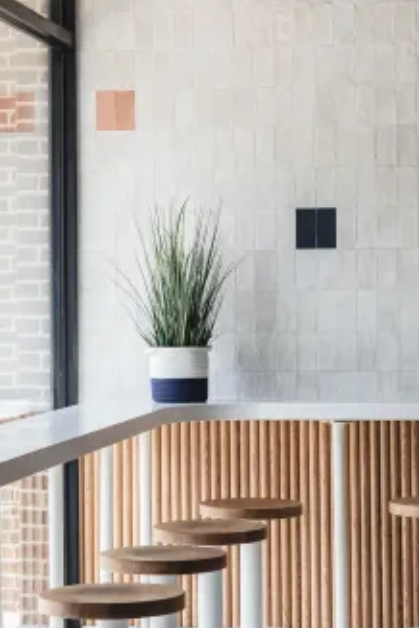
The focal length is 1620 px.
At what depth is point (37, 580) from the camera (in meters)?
5.49

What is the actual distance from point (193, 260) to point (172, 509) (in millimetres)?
899

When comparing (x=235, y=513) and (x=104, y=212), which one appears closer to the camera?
(x=235, y=513)

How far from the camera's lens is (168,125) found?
5.89m

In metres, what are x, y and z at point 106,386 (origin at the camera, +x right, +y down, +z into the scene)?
(-0.38, 0.27, 5.97)

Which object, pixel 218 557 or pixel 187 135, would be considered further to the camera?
pixel 187 135

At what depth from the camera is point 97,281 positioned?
19.5ft

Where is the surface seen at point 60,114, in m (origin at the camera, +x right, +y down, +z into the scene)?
(-0.54, -0.73, 5.87)

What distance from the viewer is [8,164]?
525 centimetres

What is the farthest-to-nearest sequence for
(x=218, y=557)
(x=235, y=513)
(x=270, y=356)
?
(x=270, y=356)
(x=235, y=513)
(x=218, y=557)

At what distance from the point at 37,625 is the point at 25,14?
2.07m

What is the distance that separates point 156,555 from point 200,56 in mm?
2423

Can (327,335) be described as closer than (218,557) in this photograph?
No

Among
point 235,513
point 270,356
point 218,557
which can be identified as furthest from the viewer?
point 270,356

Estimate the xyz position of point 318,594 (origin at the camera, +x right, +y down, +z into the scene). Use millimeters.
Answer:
(383, 988, 5744)

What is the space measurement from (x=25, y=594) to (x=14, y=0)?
1.94 m

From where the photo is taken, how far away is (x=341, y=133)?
5758 millimetres

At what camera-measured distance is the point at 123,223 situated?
5.93 metres

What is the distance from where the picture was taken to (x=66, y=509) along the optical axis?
5.87m

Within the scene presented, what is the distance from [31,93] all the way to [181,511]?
158cm

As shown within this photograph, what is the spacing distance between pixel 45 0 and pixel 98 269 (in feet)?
3.26

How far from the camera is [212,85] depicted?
5.84 metres

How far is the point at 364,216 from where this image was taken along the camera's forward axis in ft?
18.9
